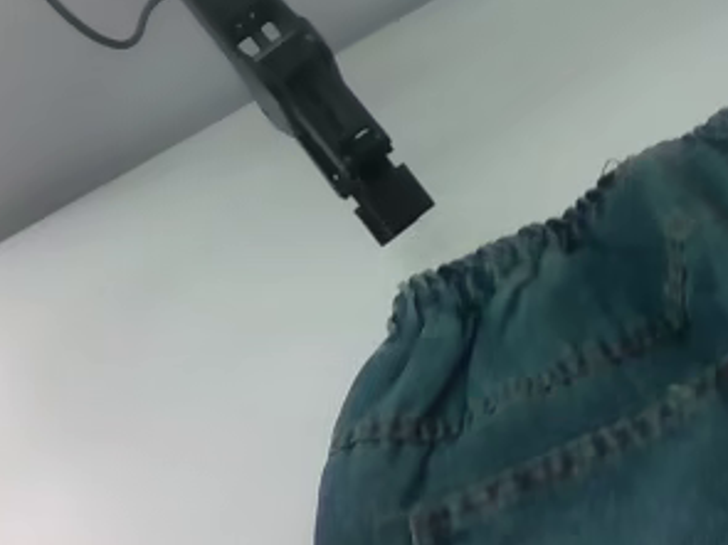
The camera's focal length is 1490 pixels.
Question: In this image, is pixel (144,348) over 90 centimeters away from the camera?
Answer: no

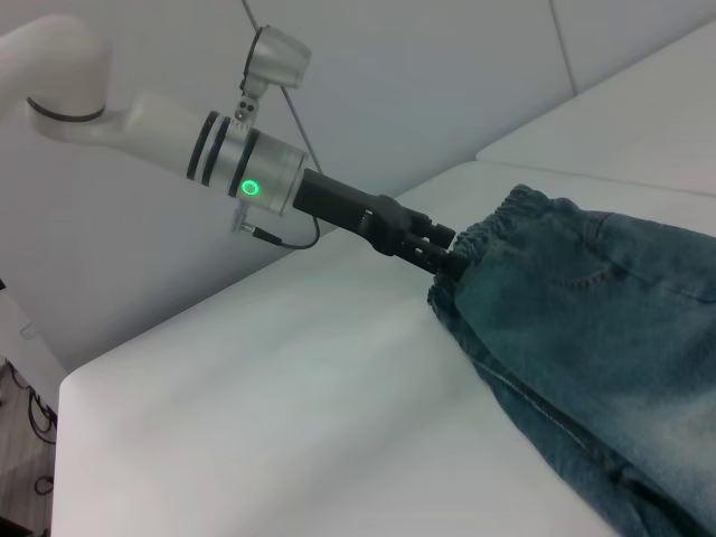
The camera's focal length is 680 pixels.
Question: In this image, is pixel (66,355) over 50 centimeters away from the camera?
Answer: yes

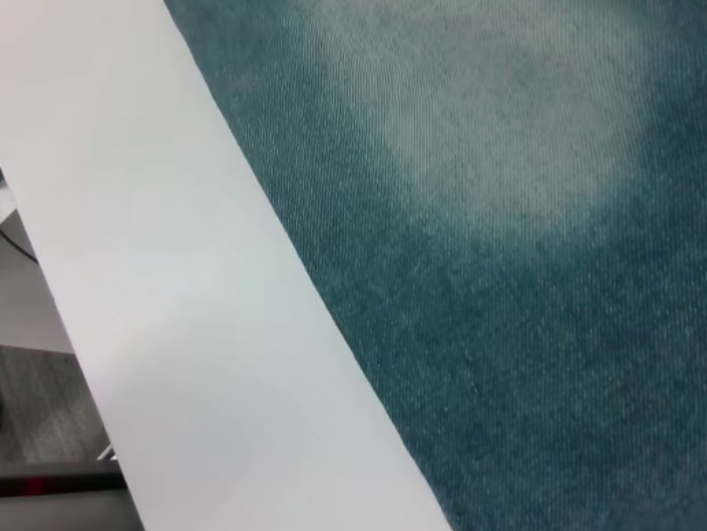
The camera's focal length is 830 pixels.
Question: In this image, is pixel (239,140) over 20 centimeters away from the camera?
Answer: yes

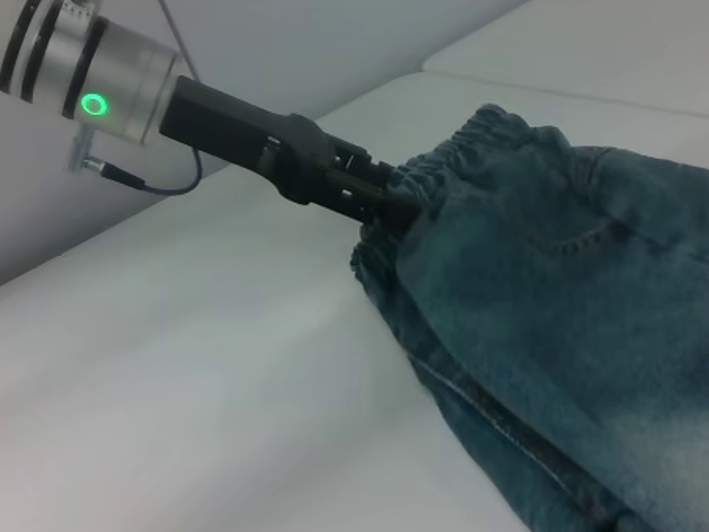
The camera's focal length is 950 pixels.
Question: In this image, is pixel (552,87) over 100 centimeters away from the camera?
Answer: no

